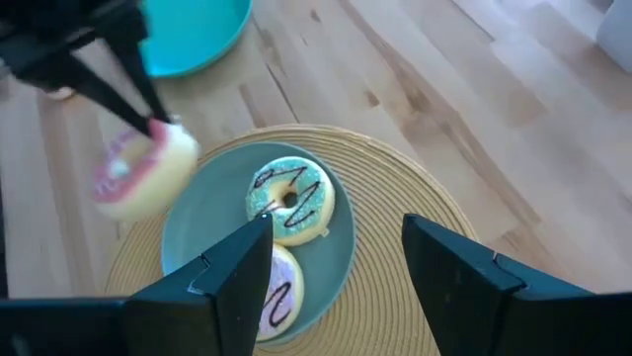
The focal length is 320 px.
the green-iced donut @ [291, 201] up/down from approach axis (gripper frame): down 2.8 in
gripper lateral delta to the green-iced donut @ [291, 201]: left 1.2 in
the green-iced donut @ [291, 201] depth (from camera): 12.0 in
